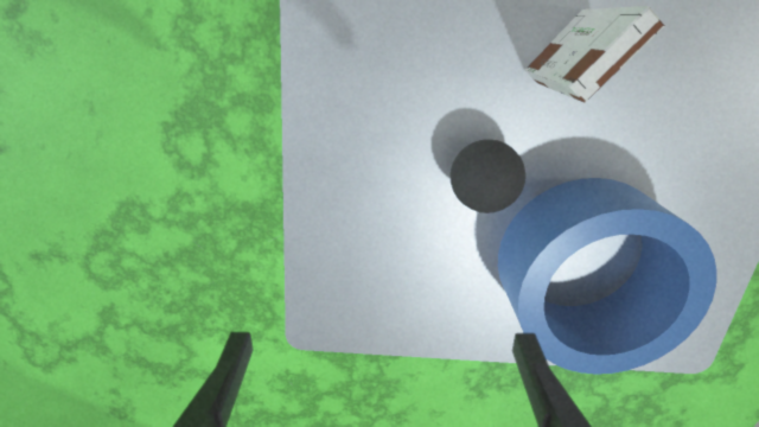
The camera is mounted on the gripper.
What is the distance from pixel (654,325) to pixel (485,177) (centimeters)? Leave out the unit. 13.5
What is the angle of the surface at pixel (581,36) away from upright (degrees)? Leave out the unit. 0
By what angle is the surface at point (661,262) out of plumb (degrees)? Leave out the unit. 0
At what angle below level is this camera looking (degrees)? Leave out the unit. 67
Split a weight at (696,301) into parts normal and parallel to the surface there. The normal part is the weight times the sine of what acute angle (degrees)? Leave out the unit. 90
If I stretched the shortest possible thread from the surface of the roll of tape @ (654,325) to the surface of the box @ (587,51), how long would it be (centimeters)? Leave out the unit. 6.1
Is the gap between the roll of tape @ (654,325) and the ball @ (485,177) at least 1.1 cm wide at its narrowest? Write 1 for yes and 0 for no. 1
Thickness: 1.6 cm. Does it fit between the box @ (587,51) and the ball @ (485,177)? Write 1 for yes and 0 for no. 1
